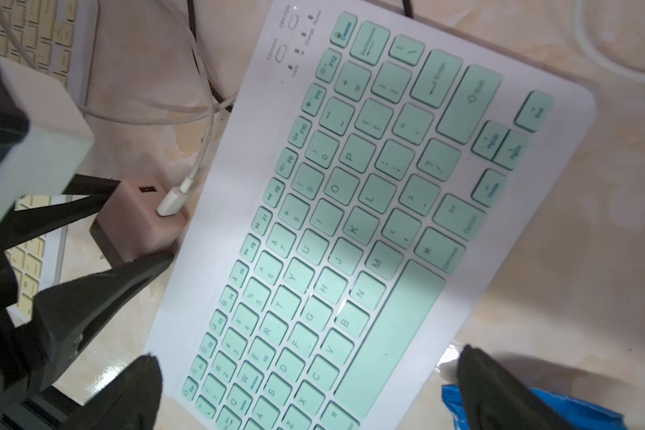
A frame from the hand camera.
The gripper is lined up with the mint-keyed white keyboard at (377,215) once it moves 3.4 centimetres right and 1.0 centimetres up.
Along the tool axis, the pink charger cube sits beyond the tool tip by 9.2 centimetres.
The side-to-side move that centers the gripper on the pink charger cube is 9.7 centimetres left.
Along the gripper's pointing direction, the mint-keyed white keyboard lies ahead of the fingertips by 7.2 centimetres.
